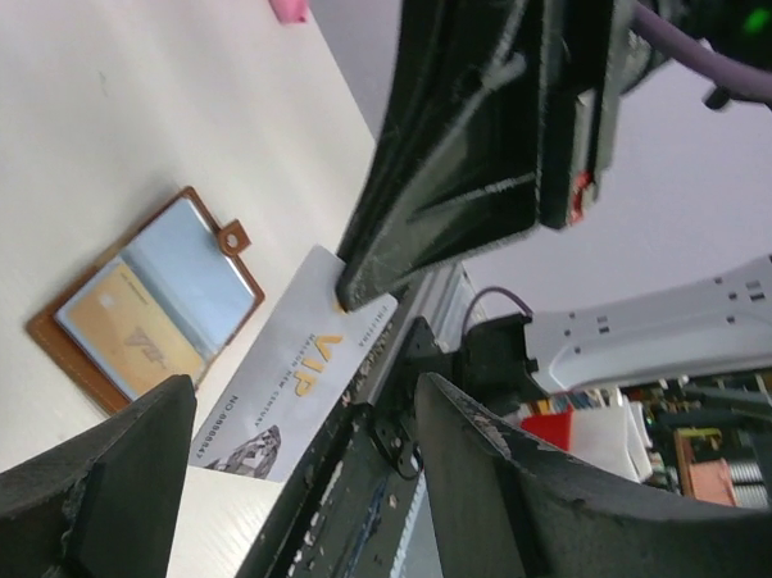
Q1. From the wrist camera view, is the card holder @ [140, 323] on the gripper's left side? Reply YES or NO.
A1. YES

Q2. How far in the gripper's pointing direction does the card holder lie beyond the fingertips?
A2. 12.8 centimeters

